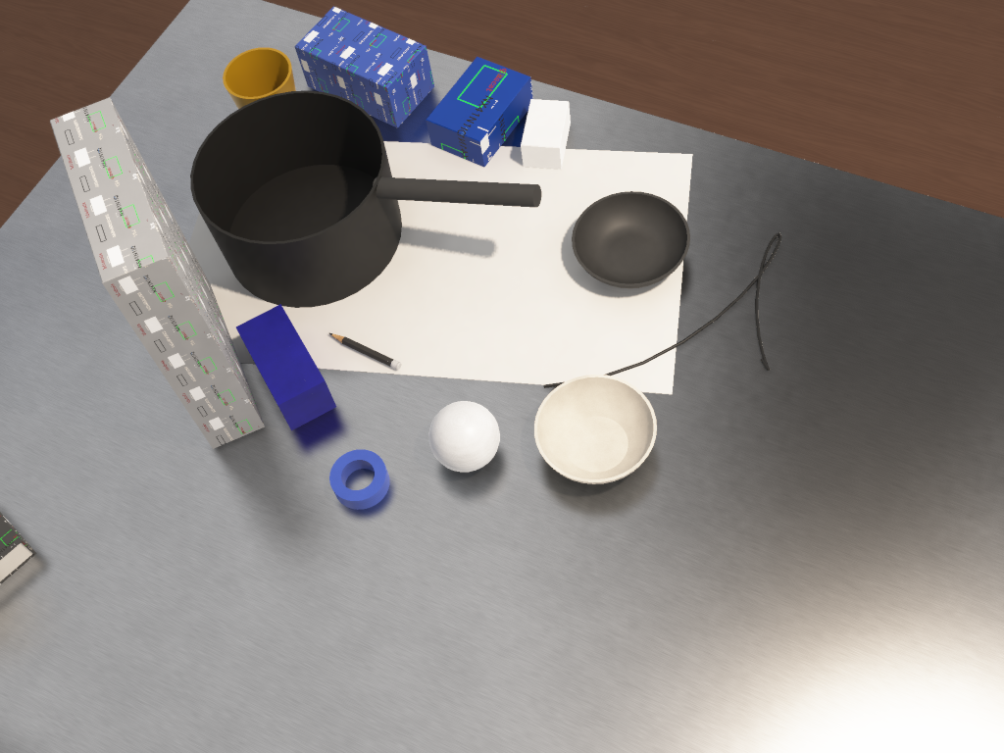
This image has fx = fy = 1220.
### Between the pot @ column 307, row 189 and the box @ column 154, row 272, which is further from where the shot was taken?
the pot

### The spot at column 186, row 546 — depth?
116cm

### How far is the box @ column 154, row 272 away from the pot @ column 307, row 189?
41cm

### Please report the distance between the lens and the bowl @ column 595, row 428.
117cm

